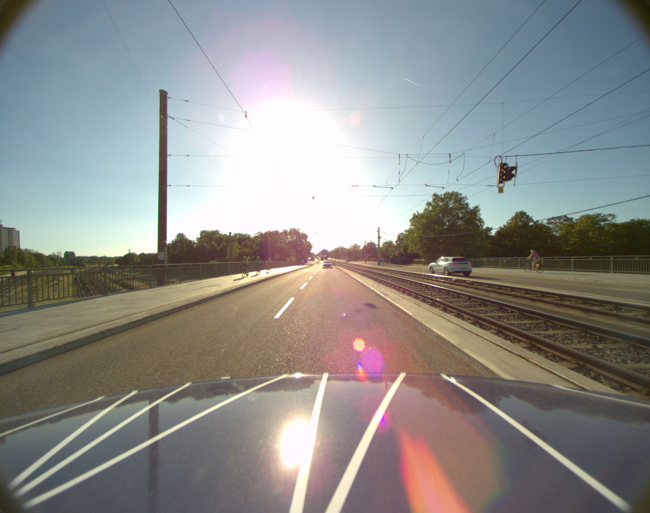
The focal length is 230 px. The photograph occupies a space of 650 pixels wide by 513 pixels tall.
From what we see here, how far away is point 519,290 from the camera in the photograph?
924cm

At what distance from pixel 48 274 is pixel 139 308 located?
11.4ft

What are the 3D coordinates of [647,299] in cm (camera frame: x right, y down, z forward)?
(1226, 154, 871)

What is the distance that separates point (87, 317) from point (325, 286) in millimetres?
9575

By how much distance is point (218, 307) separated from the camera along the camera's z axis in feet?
27.1

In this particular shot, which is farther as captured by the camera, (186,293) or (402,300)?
(186,293)

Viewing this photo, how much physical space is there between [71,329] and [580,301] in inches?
546

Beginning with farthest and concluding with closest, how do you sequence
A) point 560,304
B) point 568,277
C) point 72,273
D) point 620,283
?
point 568,277 > point 620,283 > point 72,273 > point 560,304

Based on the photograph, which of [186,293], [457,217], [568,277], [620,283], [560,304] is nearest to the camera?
[560,304]

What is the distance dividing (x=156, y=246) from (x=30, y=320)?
301 inches

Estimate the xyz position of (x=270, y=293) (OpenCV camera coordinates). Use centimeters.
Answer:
(-272, 170, 1114)

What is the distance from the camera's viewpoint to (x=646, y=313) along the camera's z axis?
5.58 m

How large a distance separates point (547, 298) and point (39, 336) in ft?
46.8

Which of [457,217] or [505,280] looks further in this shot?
[457,217]

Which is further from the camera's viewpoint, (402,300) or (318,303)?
(318,303)

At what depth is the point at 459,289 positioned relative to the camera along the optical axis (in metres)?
9.70

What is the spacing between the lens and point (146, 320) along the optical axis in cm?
605

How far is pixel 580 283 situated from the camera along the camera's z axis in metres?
14.2

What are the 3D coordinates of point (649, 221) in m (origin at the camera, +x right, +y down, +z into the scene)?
(81.69, -9.55, 57.61)

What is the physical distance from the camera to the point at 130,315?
21.4 feet

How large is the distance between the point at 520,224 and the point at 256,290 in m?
57.2

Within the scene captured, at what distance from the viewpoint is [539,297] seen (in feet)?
27.5

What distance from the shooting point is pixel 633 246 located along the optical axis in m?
50.9
